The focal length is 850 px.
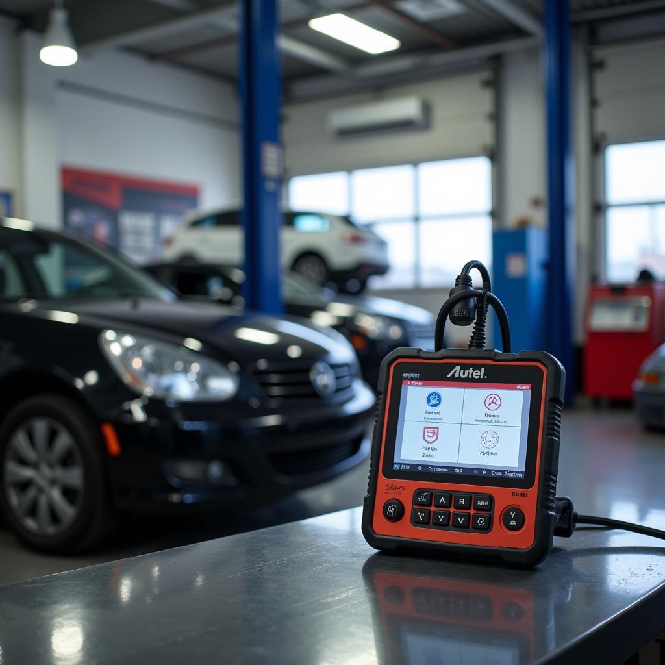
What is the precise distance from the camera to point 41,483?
291 cm

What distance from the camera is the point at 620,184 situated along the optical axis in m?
10.3

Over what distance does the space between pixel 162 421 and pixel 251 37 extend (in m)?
3.47

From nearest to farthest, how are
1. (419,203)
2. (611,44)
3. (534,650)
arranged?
(534,650) → (611,44) → (419,203)

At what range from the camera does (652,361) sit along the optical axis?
591 cm

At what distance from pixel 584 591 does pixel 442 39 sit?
1064cm

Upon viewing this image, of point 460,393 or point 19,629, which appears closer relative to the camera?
point 19,629

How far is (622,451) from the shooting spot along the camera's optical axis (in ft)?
16.8

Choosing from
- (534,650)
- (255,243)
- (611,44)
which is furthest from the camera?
(611,44)

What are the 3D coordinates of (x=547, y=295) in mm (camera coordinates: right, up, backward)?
(2170, 370, -8609)

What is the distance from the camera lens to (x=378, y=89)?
12.5m

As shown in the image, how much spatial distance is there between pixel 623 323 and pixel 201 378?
602cm

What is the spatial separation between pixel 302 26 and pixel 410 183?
282 cm

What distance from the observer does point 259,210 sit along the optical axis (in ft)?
17.8

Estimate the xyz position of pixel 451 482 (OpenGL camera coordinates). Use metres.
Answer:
(0.15, -0.19, -1.08)

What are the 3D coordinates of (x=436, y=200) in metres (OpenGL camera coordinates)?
(1.46, 1.85, -12.00)

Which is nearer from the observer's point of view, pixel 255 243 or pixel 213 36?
pixel 255 243

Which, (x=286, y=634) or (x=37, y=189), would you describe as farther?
(x=37, y=189)

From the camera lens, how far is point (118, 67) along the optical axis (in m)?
11.8

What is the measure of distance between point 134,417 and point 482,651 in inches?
84.2

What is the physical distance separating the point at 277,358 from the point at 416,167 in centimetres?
937

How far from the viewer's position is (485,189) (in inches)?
453

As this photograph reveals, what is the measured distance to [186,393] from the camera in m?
2.85
